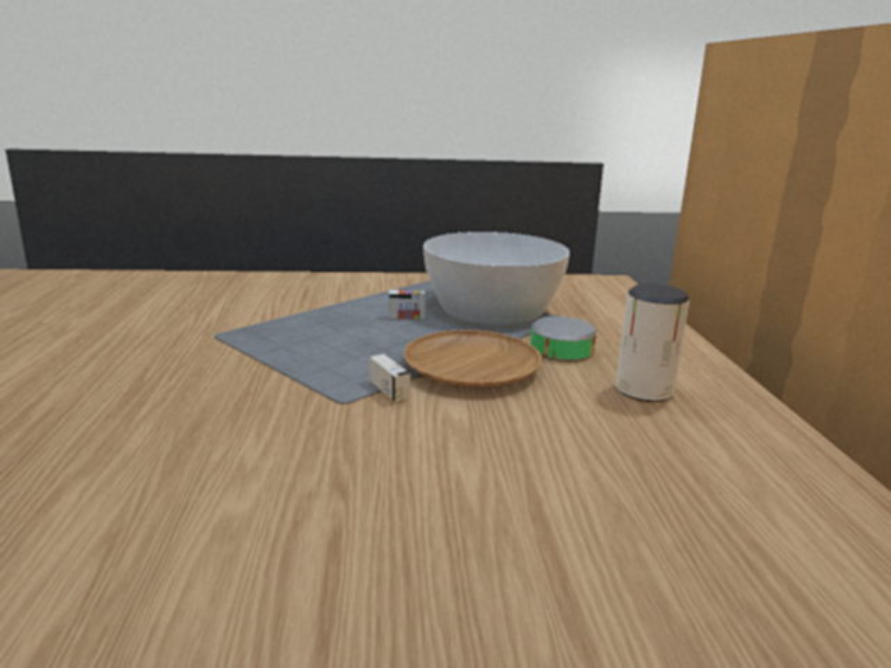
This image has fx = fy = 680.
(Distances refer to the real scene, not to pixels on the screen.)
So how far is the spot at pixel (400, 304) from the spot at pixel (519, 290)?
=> 17.5 centimeters
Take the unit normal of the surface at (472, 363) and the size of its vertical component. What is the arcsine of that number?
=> 90°
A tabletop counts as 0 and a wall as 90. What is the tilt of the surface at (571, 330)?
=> 1°
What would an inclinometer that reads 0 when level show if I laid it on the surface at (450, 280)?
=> 78°
